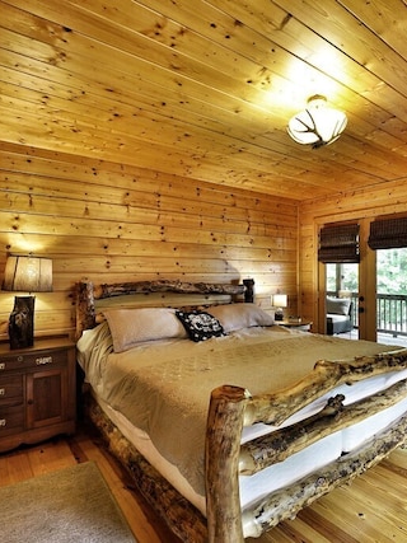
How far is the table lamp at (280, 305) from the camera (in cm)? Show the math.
Endpoints: (280, 293), (280, 321)
Physical size ≈ 34.1 cm
Apparent size = 321 - 293 = 28 px
Focal length ≈ 350 px
Distance from the camera = focal length * physical size / apparent size = 350 * 34.1 / 28 = 426.2 cm
